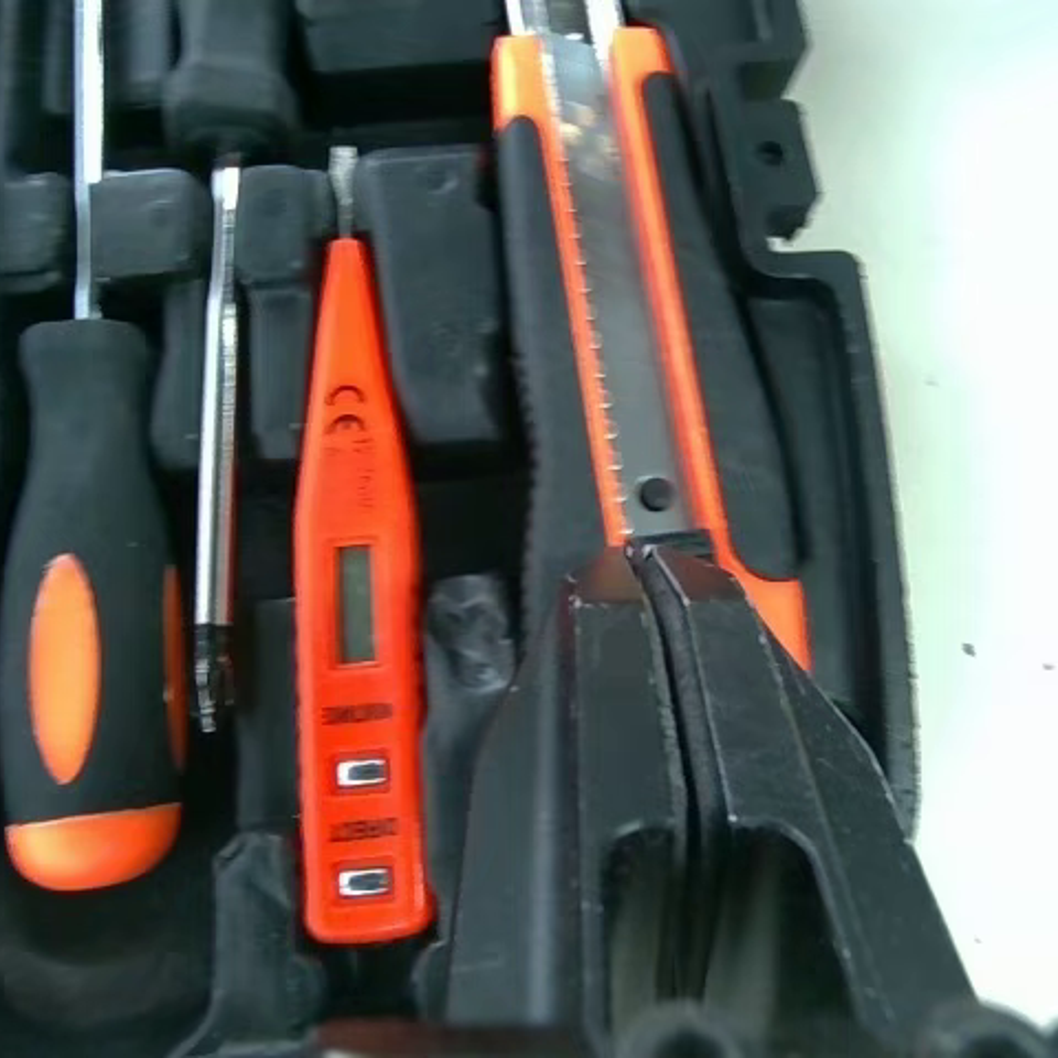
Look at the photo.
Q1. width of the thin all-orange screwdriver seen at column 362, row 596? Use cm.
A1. 1.8 cm

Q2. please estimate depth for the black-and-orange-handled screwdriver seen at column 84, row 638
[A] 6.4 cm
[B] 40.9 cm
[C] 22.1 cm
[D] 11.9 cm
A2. D

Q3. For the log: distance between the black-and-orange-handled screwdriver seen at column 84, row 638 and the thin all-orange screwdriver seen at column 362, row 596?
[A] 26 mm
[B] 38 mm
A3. B

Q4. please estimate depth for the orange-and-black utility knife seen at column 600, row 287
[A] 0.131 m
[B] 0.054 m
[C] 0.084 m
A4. A

